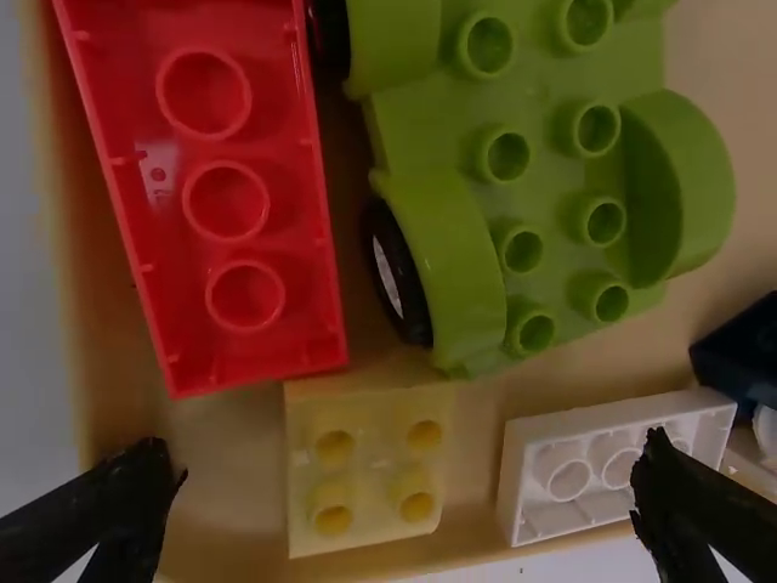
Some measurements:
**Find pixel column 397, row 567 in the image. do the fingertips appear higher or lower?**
higher

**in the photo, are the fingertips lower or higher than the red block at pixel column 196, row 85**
lower

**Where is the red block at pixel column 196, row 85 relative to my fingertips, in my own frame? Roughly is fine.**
30 mm left; 70 mm up; 6 mm forward

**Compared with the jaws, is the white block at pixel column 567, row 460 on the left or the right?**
right

